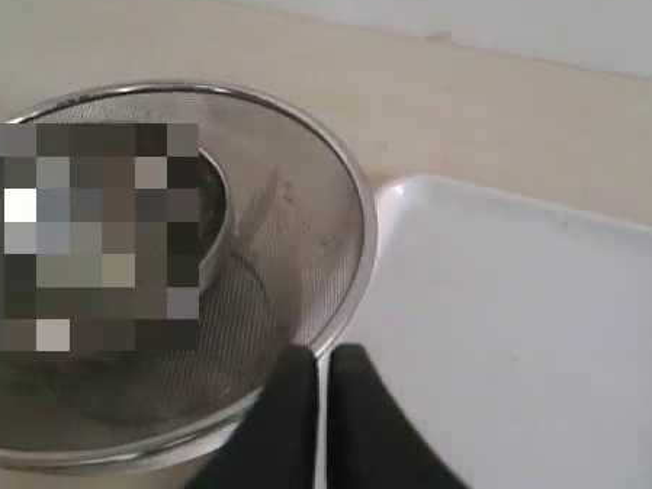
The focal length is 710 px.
Depth of the inner bowl located at (x=221, y=227) from the viewer? Measure in cm. Leave out the unit.
31.6

How far is the surface at (x=405, y=295) from where the picture was taken? Measure in cm. Leave out the unit.
37.1

Which is nearer to us in this shot, the surface at (x=485, y=2) or the surface at (x=89, y=237)?
surface at (x=89, y=237)

Determine whether the surface at (x=500, y=68) is positioned at a distance of less than 30 centimetres from the camera. (Y/N)
N

